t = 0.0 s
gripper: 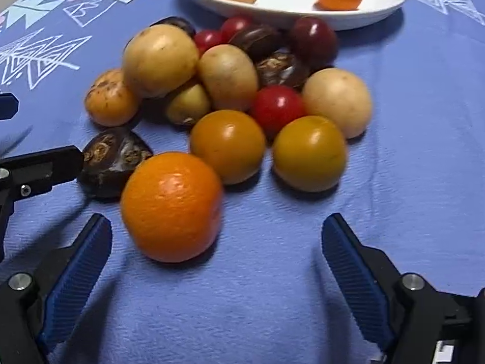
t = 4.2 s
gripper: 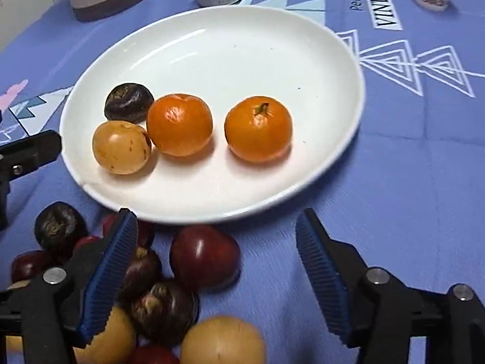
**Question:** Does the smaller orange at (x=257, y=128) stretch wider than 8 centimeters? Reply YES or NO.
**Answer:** NO

